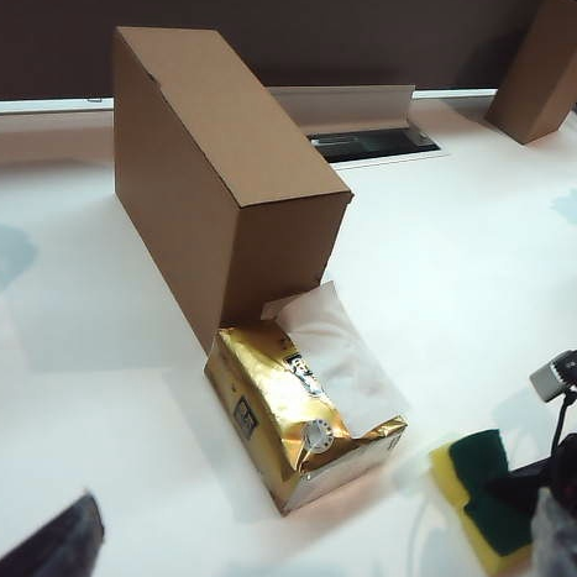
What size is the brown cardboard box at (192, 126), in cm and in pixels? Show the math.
Real size ≈ 25.7 cm
Endpoints: (134, 27), (290, 293)
Size in the image = √((290 - 134)² + (293 - 27)²) = 308 px
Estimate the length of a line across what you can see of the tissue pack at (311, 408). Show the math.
Real size ≈ 13.8 cm
Endpoints: (265, 322), (349, 480)
Size in the image = √((349 - 265)² + (480 - 322)²) = 179 px
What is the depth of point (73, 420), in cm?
40.3
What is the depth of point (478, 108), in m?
1.083
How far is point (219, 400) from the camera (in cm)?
45.2
